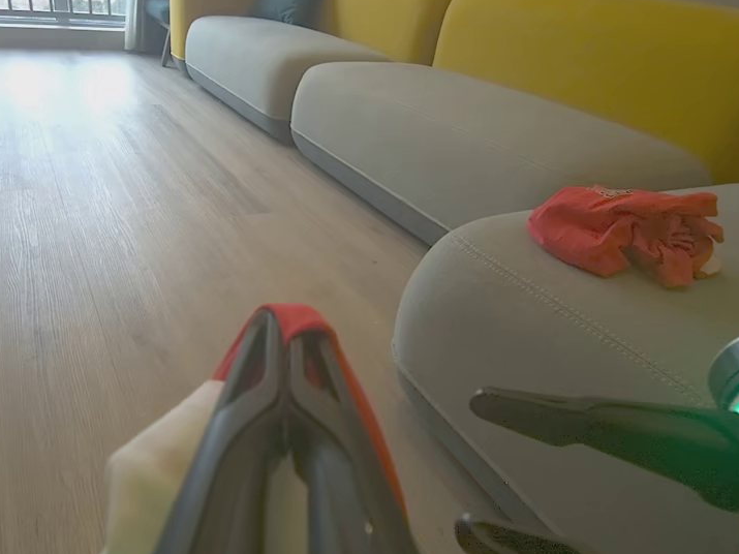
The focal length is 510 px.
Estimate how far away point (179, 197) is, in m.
1.482
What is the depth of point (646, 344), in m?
0.479
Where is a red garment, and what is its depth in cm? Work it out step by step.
Location: (604, 227)
Opposite edges: (624, 269), (627, 190)
Size in pixels = sqrt((627 - 624)**2 + (269 - 190)**2) = 79 px
True size ~ 8.6 cm
Distance from the camera = focal length * true size / size in pixels = 510 * 8.6 / 79 = 55.5 cm
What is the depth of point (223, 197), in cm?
151.1
